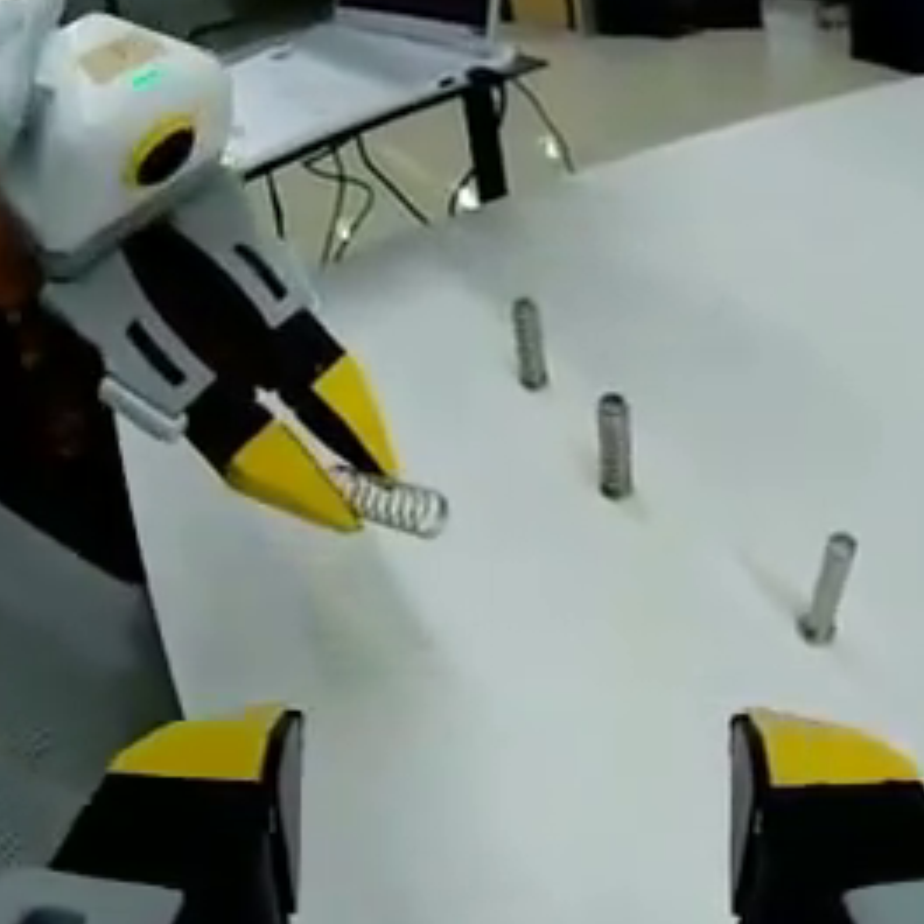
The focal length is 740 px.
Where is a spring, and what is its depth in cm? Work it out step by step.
Pixel: (393, 505)
Opposite edges: (339, 491), (445, 518)
Size in the image = sqrt((445 - 339)**2 + (518 - 491)**2) = 109 px
True size ~ 3.6 cm
Distance = focal length * true size / size in the image = 740 * 3.6 / 109 = 24.4 cm
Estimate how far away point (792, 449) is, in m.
0.373
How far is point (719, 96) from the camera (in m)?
3.329
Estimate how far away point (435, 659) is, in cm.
30.4
